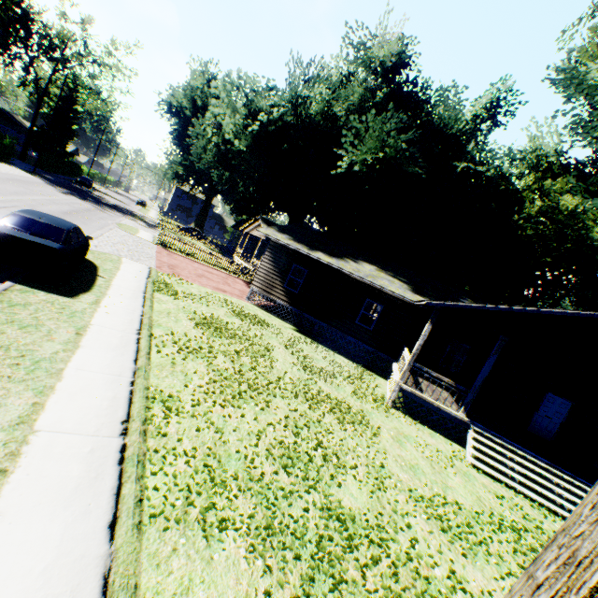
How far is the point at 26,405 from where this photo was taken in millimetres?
4441

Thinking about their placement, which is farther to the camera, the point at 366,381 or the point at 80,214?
the point at 80,214

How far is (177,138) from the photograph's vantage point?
4597 centimetres

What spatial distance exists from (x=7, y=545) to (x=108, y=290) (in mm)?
8778

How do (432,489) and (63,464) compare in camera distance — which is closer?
(63,464)

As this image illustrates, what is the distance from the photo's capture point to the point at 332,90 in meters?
21.4

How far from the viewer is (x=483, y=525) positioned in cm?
701

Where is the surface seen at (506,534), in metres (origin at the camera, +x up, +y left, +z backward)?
(-5.59, -4.92, -7.08)

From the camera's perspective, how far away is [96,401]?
16.9 ft

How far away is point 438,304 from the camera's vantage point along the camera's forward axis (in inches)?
446

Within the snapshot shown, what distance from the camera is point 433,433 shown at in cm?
1156

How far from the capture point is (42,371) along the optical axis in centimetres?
524

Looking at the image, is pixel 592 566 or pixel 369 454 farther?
pixel 369 454

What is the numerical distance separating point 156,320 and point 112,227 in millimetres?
18110

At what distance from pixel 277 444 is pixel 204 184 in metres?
67.5

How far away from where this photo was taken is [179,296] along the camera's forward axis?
1373 cm

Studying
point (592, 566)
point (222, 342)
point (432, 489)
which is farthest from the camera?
point (222, 342)

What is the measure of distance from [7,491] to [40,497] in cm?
33

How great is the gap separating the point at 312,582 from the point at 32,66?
67.7m

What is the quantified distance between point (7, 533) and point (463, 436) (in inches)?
570

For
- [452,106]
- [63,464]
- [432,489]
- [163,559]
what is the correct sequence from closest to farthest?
1. [163,559]
2. [63,464]
3. [432,489]
4. [452,106]

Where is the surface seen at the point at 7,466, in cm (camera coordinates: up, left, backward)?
(-198, 343, -352)

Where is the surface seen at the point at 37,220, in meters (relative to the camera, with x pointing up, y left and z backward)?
(2.36, 7.82, -8.95)
